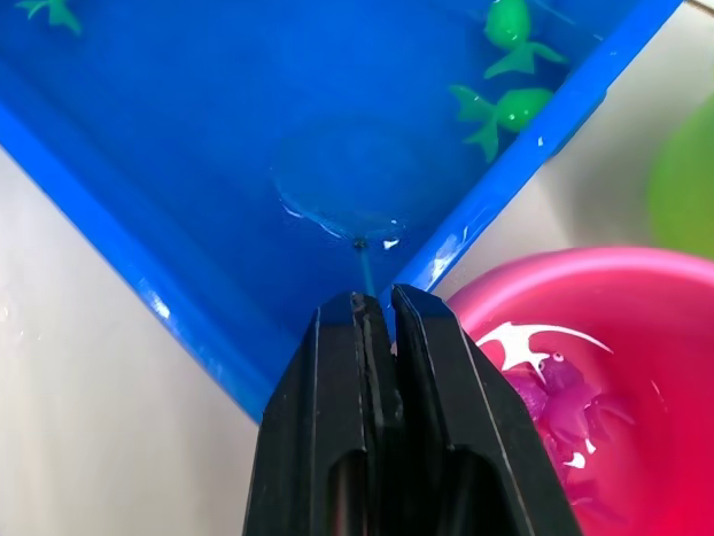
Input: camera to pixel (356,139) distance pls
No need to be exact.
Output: 0.19 m
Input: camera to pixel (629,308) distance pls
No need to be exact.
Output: 0.13 m
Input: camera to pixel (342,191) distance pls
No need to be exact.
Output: 0.18 m
